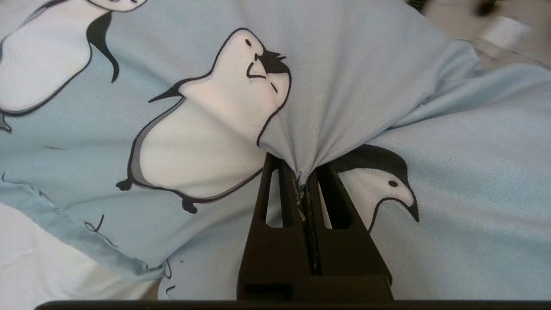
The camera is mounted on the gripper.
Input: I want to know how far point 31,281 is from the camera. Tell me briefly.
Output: It's 0.605 metres away.
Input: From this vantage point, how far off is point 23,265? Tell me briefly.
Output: Approximately 0.618 metres.
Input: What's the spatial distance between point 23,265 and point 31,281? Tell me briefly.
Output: I get 0.044 metres.
